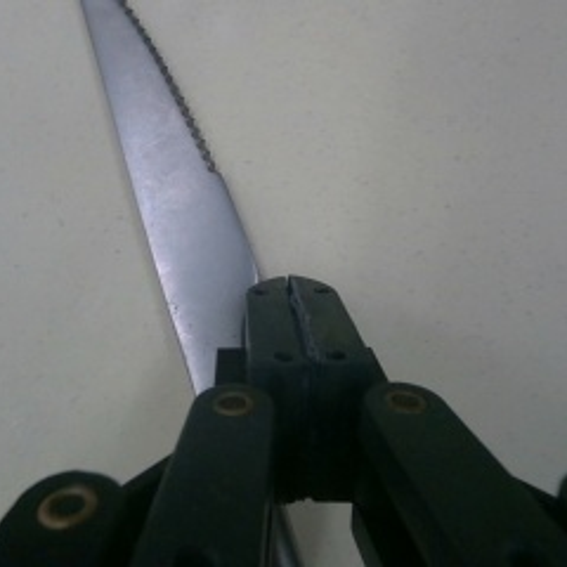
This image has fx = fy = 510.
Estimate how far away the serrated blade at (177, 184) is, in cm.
11.3
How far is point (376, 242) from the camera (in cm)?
12.2
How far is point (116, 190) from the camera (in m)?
0.122
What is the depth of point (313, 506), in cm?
9.6
